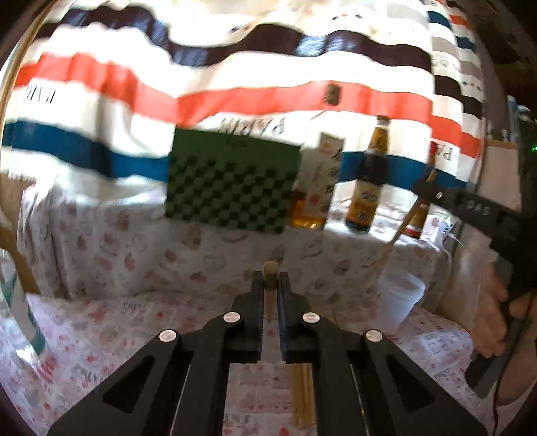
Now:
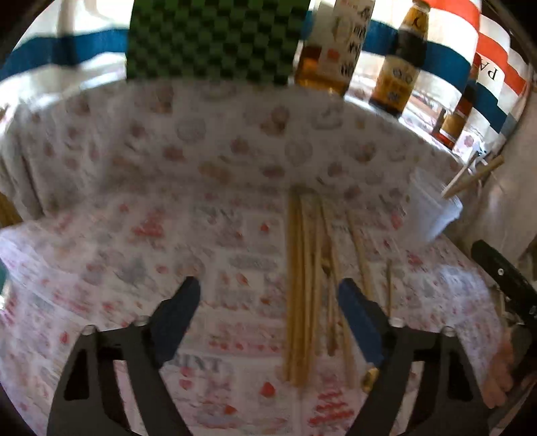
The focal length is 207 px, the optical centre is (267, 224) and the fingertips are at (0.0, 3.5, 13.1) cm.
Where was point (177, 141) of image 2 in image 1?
[202, 269]
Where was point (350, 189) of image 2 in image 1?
[333, 295]
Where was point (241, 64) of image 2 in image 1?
[252, 219]
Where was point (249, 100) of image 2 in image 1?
[257, 243]
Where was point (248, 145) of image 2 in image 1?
[255, 274]
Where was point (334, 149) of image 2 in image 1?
[318, 269]
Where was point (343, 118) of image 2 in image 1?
[323, 246]
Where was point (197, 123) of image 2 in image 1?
[218, 258]
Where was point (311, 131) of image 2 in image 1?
[301, 260]
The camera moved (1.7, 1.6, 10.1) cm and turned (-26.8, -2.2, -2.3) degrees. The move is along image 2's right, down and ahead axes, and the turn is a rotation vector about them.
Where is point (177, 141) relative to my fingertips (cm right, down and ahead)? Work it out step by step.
Match in image 1: (202, 269)
Lens distortion: too large to triangulate
Estimated depth ≈ 21.5 cm
Right of the camera ≈ -10.7 cm
Down from the camera ≈ -9.9 cm
Offset = (right, down, depth) - fingertips = (-10.7, -9.9, 21.5) - (0.0, 3.5, 13.1) = (-10.7, -13.4, 8.4) cm
Between the fingers? no
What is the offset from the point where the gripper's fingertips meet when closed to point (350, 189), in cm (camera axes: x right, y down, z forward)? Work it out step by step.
Match in image 1: (333, 295)
Lens distortion: small
Corrected for the turn = (333, 295) rotated by (26.8, 2.2, 2.3) degrees = (338, 198)
Disparity in x = 338 - 350 = -12 px
Pixels from centre = 338 - 267 = 71 px
Depth = (focal length · move right - pixels from centre · move ahead) / disparity = (207 · 1.7 - 71 · 10.1) / (-12) = (351.9 - 717.1) / (-12) = -365.2 / (-12) = 30.4 cm
Right of the camera ≈ 13.2 cm
Down from the camera ≈ -5.4 cm
Offset = (right, down, depth) - fingertips = (13.2, -5.4, 30.4) - (0.0, 3.5, 13.1) = (13.2, -8.9, 17.3) cm
Between the fingers? no
